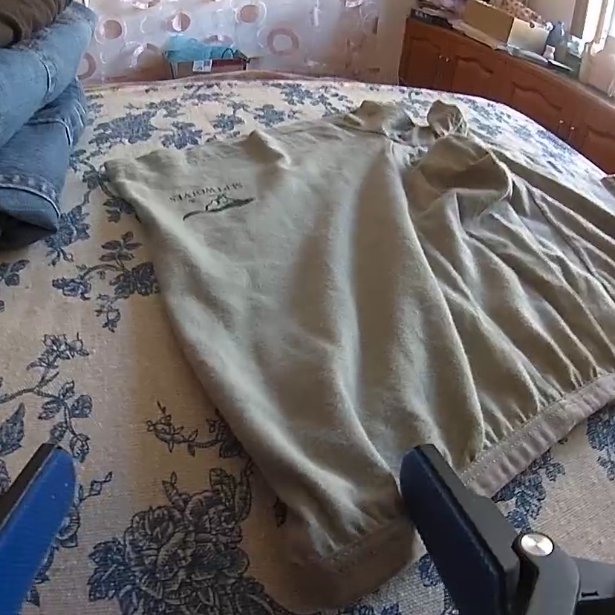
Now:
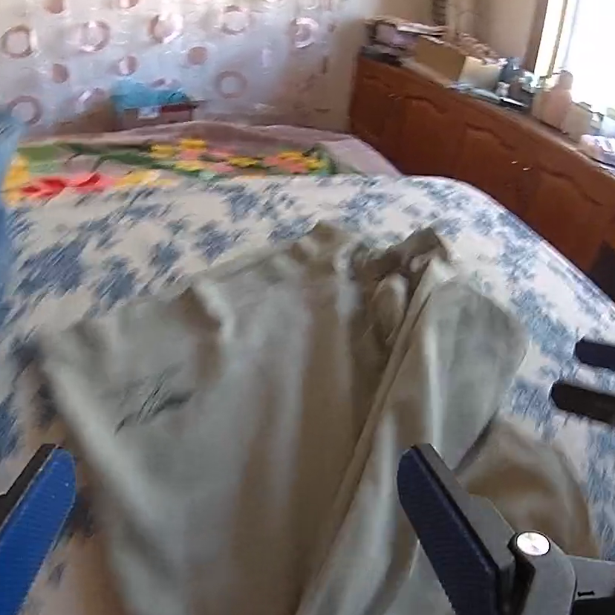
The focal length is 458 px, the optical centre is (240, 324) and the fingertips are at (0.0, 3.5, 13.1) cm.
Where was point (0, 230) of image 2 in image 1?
[78, 93]
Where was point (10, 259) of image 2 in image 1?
[84, 123]
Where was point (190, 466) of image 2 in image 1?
[252, 244]
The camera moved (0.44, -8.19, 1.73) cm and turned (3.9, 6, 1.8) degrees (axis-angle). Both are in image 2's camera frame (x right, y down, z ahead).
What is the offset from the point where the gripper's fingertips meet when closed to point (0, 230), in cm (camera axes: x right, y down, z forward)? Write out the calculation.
In image 1: (78, 93)
Lens distortion: too large to triangulate
Estimated depth ≈ 26.4 cm
Right of the camera ≈ -15.6 cm
Down from the camera ≈ -6.1 cm
From the fingertips = (right, down, depth) − fingertips = (-15.6, -6.1, 26.4) − (0.0, 3.5, 13.1) = (-15.6, -9.6, 13.3) cm
Between the fingers? no
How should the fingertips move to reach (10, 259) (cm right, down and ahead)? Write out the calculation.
In image 1: (84, 123)
Lens distortion: too large to triangulate
Estimated depth ≈ 26.7 cm
Right of the camera ≈ -14.9 cm
Down from the camera ≈ -4.2 cm
From the fingertips = (right, down, depth) − fingertips = (-14.9, -4.2, 26.7) − (0.0, 3.5, 13.1) = (-14.9, -7.7, 13.6) cm
Between the fingers? no
